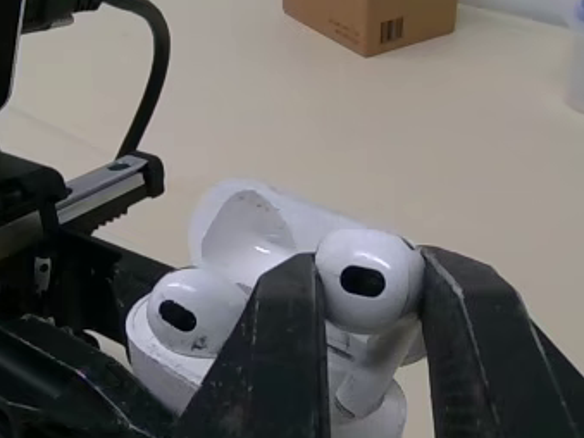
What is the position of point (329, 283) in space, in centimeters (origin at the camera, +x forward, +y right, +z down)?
(9.3, 0.5, 0.9)

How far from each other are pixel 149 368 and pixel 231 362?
4.4 cm

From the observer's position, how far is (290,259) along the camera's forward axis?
0.306 feet

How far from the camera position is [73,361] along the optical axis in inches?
4.73

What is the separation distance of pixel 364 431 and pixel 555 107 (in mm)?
452

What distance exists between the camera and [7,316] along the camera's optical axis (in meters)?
0.155

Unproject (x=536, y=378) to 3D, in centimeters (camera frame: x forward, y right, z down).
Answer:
(6.7, 2.4, 1.6)

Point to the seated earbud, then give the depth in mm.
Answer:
(181,306), 105 mm

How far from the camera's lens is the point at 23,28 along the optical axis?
15.7cm

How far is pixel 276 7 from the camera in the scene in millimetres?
676

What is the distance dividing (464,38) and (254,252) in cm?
54.2

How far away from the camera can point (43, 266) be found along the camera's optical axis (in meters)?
0.164

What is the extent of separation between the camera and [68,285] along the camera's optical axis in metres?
0.169

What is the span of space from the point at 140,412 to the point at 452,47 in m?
0.546

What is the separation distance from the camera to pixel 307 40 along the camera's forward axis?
606 mm
